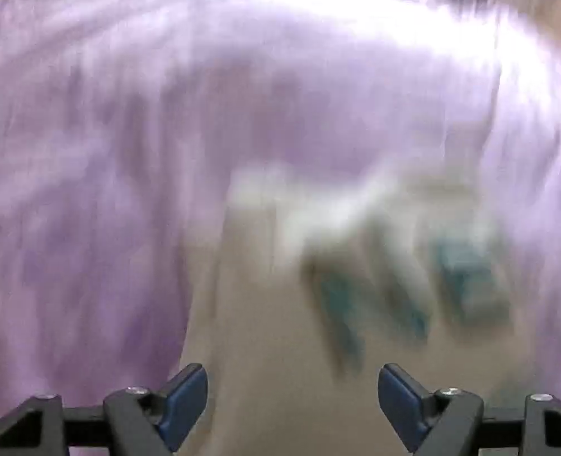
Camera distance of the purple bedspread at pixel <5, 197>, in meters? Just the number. 0.324
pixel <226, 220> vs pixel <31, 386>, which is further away pixel <226, 220>
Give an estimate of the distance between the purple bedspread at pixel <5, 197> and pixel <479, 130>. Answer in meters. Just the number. 0.579
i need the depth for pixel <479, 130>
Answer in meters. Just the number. 0.518
